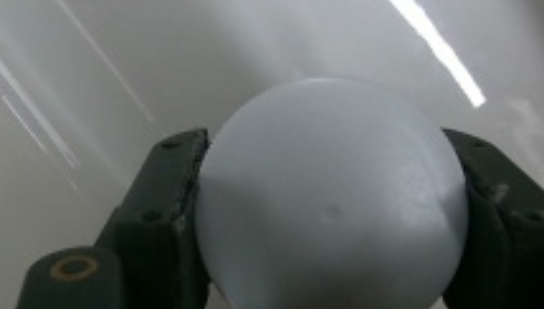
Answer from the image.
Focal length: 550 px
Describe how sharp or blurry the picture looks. The picture is somewhat soft and low in detail.
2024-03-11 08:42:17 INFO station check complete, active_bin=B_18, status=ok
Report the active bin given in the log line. B_18
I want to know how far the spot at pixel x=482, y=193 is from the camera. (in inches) 3.3
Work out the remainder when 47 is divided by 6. 5
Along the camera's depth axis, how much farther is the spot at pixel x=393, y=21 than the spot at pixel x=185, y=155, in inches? 2.0
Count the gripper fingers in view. two
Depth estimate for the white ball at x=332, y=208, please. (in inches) 3.2
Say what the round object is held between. two dark gripper fingers
